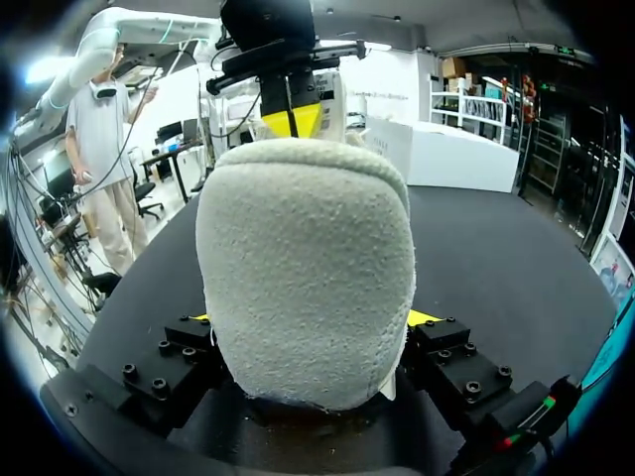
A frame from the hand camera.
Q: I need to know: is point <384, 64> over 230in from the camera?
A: no
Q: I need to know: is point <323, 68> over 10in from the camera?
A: no
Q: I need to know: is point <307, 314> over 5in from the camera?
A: no
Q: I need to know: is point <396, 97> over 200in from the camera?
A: no
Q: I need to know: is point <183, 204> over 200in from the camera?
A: no
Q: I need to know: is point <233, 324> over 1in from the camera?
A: yes
